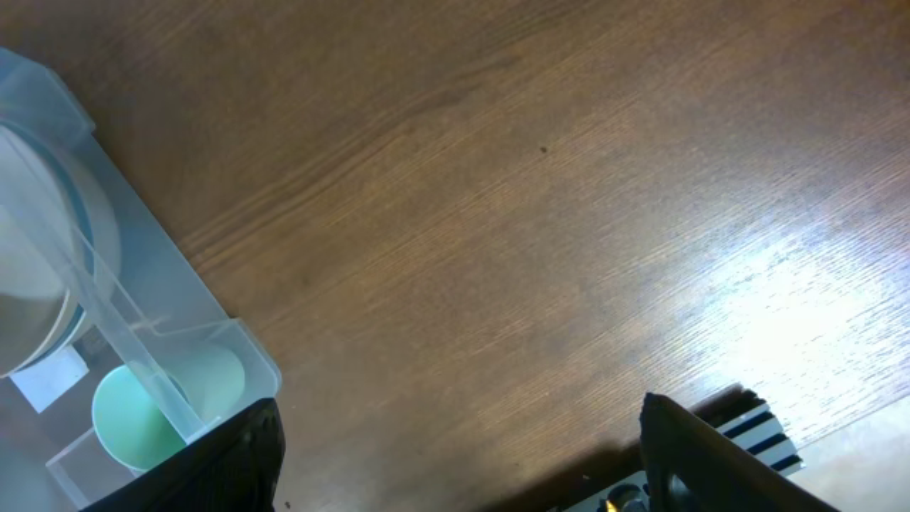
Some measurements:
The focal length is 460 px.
<question>In what sideways direction, relative to this photo, does the green cup seen at (140,440) have to be moved to line up with the gripper? Return JSON.</question>
<answer>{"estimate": "right"}</answer>
<question>are your jaws left of the container seen at (121,246)? Return JSON.</question>
<answer>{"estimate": false}</answer>
<question>From what you can see on screen, is the green cup seen at (140,440) up or down from the container seen at (121,246)? Return JSON.</question>
<answer>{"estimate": "down"}</answer>
<question>Will moving the gripper forward by 0.1 m undershoot the container seen at (121,246) at the fingertips? Return JSON.</question>
<answer>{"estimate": true}</answer>
